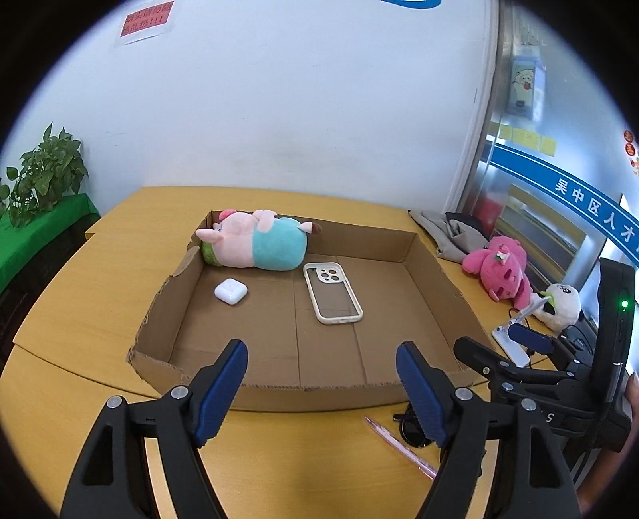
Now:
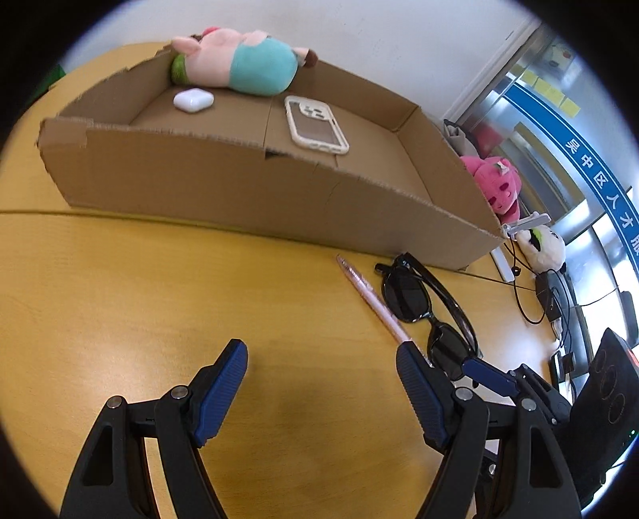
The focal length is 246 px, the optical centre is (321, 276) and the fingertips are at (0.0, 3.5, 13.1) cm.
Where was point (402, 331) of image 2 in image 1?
[420, 459]
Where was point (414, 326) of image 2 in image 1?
[429, 449]
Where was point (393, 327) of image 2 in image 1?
[413, 459]
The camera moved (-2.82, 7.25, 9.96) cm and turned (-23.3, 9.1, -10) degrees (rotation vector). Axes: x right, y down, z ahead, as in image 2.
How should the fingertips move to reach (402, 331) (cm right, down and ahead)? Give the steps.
In image 1: (420, 459)
Lens distortion: too large to triangulate
Depth ≈ 19.0 cm
Right of the camera ≈ 6.6 cm
Down from the camera ≈ 4.5 cm
From the fingertips = (right, down, depth) − fingertips = (6.6, 4.5, 19.0) − (0.0, 3.5, 13.1) = (6.6, 1.0, 5.9) cm
Between the fingers? no
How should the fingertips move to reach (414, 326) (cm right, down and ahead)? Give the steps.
In image 1: (429, 449)
Lens distortion: too large to triangulate
Depth ≈ 21.1 cm
Right of the camera ≈ 8.6 cm
Down from the camera ≈ 4.6 cm
From the fingertips = (right, down, depth) − fingertips = (8.6, 4.6, 21.1) − (0.0, 3.5, 13.1) = (8.6, 1.1, 8.0) cm
Between the fingers? no
